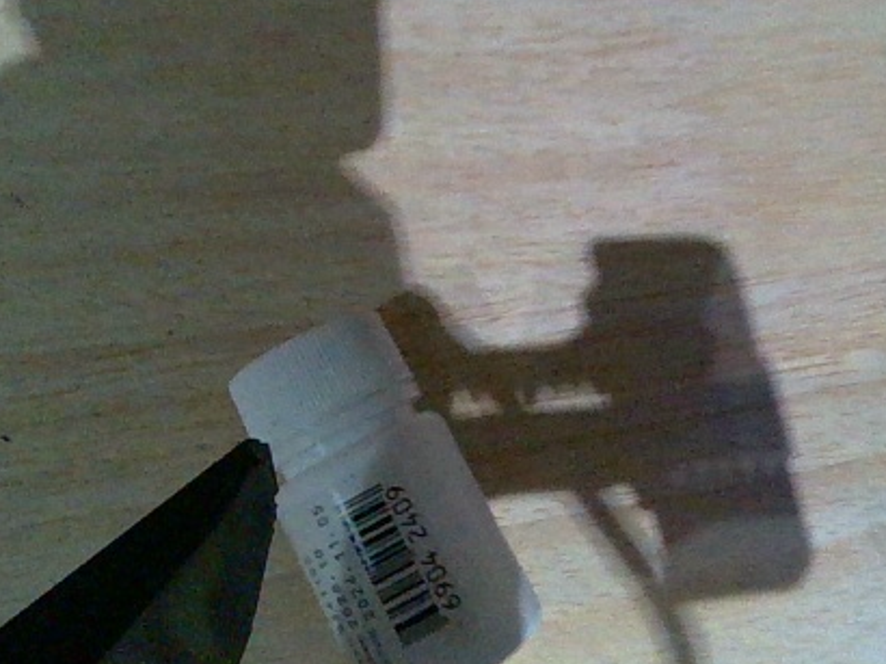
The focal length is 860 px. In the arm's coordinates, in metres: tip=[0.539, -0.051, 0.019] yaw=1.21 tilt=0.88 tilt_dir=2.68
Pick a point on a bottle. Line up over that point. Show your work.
Bottle: pixel (387, 541)
Spot straight below the gripper: (551, 514)
Error right in the picture ~ -0.026 m
Error up in the picture ~ -0.007 m
Picture right, in the arm's axes = (cos(yaw), sin(yaw)) = (cos(1.21), sin(1.21)) = (0.353, 0.936)
Picture up, in the arm's axes = (-sin(yaw), cos(yaw)) = (-0.936, 0.353)
Move = error right * picture right + error up * picture up = -0.026 * (0.353, 0.936) + (-0.007) * (-0.936, 0.353) = (-0.003, -0.027) m
Target = tip + move = (0.539, -0.051) + (-0.003, -0.027) = (0.536, -0.078) m
Length of the move = sqrt((-0.003)**2 + (-0.027)**2) = 0.027 m
Already lined up (within 0.02 m)? 0.027 >= 0.02, so no
